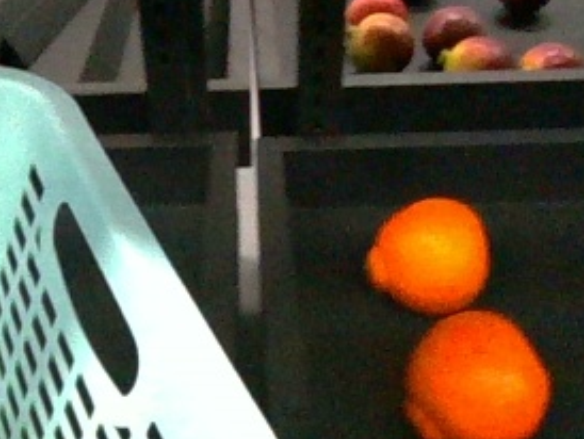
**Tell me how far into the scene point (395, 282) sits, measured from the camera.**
68.9cm

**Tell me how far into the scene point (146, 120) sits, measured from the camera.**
78.3cm

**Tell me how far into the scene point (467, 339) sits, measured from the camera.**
57.0cm

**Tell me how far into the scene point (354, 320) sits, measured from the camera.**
67.9cm

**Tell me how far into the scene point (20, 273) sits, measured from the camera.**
40.7cm

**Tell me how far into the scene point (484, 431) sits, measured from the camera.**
54.7cm

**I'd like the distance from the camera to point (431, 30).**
97.3cm

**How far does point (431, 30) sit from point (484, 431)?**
55.0cm

